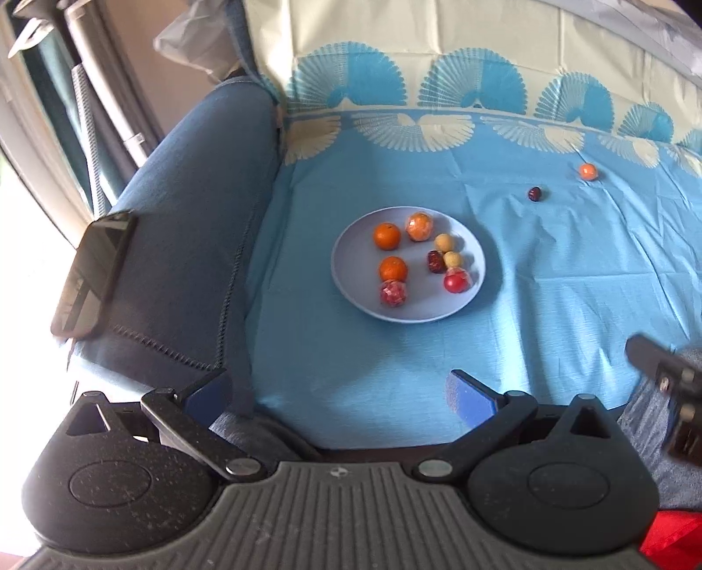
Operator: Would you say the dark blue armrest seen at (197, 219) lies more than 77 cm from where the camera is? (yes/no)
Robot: no
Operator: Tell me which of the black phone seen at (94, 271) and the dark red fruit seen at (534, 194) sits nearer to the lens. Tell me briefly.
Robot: Going with the black phone.
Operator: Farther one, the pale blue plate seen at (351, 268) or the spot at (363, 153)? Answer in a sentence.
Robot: The more distant is the spot at (363, 153).
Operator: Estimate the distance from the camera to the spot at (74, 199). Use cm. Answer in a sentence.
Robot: It's about 73.9 cm away.
